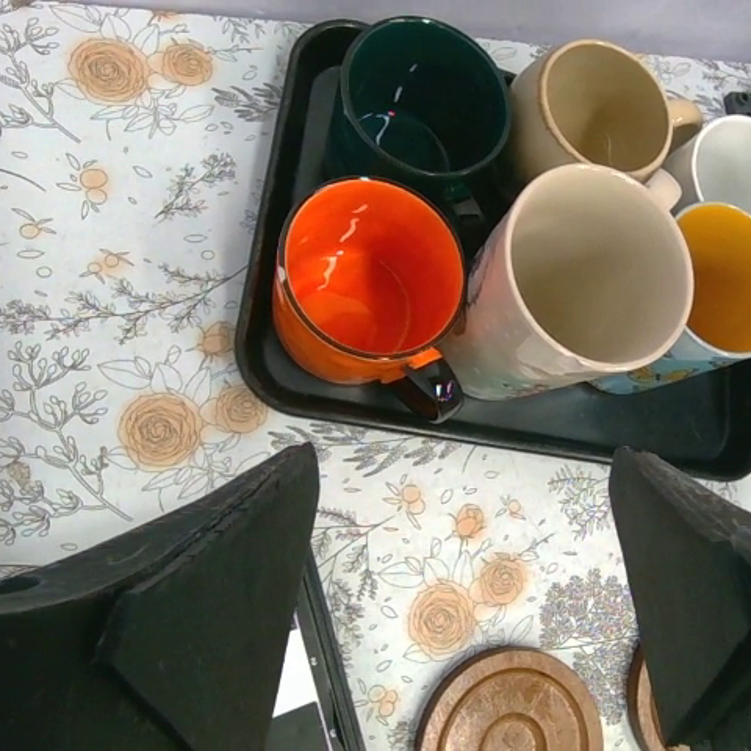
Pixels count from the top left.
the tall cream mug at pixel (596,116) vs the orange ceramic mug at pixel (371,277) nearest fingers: orange ceramic mug
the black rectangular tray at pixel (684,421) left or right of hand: right
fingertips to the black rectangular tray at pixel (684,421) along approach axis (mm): 191
